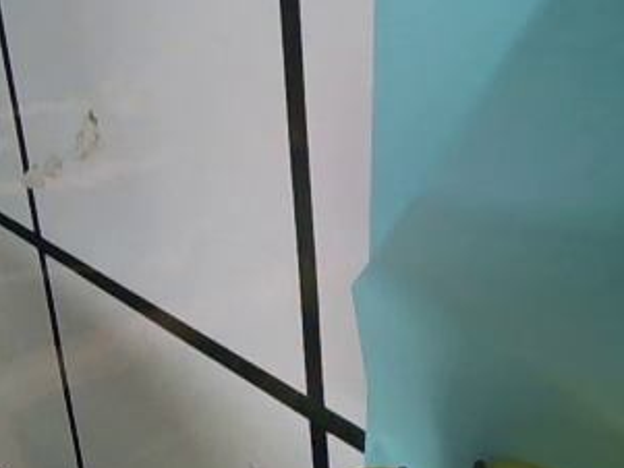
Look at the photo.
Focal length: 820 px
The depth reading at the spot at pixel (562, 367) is 3.1 inches.
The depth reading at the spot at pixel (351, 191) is 3.9 inches.
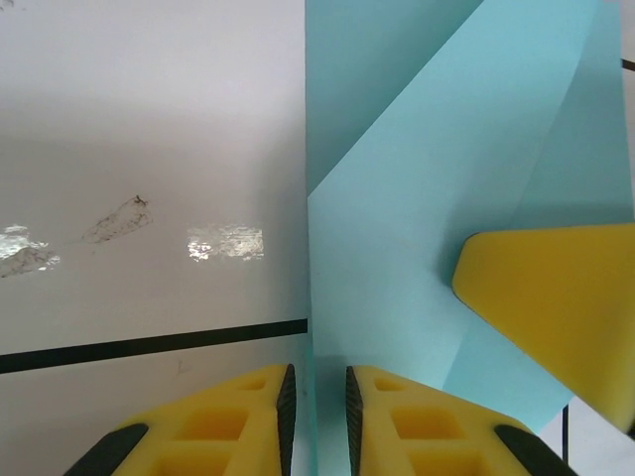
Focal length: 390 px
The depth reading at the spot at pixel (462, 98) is 4.8 inches.
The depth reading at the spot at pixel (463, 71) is 4.7 inches.
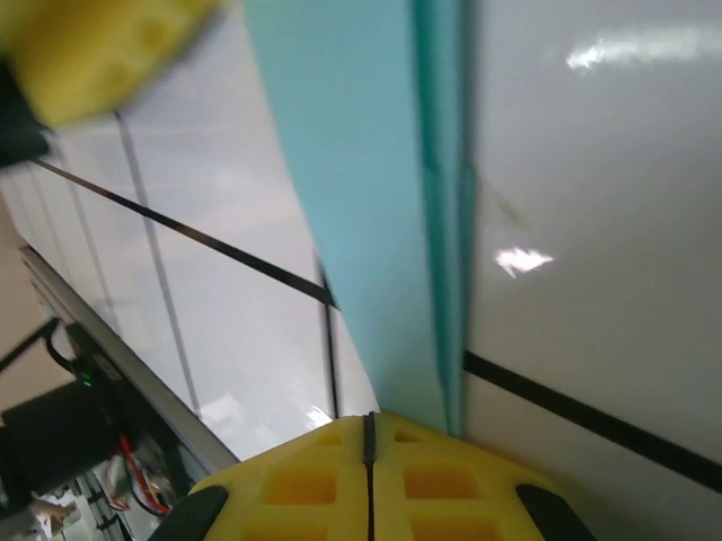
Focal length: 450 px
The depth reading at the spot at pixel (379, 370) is 3.5 inches.
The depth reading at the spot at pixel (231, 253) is 4.8 inches.
